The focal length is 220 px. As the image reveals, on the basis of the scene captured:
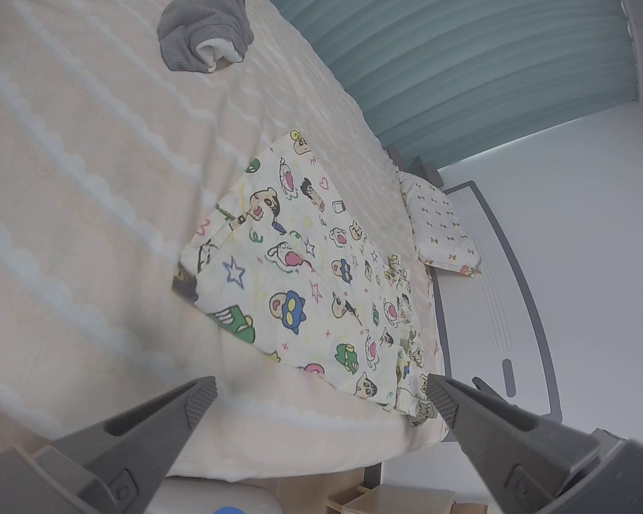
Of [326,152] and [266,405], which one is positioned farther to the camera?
[326,152]

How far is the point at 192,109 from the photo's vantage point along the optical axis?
213mm

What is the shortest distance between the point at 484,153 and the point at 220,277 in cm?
201.2

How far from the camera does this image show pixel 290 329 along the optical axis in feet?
0.753

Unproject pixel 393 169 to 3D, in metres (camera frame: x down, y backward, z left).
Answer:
(-0.515, -1.232, -0.419)

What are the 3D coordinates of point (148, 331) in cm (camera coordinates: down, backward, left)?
(5.0, -12.6, 12.1)

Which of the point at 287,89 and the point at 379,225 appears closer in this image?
the point at 287,89

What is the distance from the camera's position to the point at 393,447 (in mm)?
339

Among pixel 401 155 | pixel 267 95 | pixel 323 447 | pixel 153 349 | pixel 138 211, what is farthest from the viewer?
pixel 401 155

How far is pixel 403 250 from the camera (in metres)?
0.749

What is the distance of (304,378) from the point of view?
0.226m

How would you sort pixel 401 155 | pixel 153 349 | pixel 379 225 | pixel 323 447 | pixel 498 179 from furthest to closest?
pixel 401 155 → pixel 498 179 → pixel 379 225 → pixel 323 447 → pixel 153 349

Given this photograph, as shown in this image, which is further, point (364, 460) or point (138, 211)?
point (364, 460)

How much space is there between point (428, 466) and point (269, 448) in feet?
3.315

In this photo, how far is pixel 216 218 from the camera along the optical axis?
203 mm

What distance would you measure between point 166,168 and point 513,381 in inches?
45.99

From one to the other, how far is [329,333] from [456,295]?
98.3 centimetres

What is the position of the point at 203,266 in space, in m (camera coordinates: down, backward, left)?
(0.006, -0.147, 0.084)

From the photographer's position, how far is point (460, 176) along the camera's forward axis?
144.5 centimetres

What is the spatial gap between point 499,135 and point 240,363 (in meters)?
2.113

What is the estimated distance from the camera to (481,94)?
1.121 metres

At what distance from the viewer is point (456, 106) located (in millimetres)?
1236

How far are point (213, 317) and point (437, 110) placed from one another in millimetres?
1795
